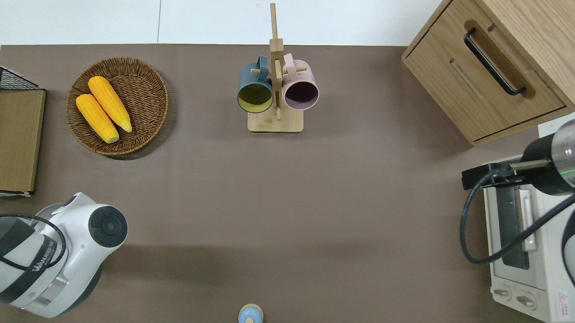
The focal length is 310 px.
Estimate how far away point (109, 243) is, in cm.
49.5
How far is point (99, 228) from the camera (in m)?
0.487
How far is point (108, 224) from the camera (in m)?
0.502
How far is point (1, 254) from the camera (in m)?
0.406
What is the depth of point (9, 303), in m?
0.434
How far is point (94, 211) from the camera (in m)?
0.493
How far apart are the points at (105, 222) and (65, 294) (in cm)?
11.2
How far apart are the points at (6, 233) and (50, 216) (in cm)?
15.1
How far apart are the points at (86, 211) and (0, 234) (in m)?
0.106
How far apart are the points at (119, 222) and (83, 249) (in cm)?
6.3
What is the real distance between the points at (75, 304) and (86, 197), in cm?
22.7
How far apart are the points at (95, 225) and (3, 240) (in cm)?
10.5
